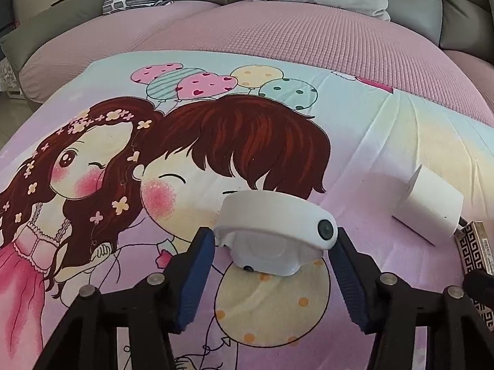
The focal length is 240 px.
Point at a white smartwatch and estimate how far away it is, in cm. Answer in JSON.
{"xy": [274, 231], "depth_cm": 9.7}
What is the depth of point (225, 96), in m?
0.221
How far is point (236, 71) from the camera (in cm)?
26.2
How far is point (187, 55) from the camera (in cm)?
30.7
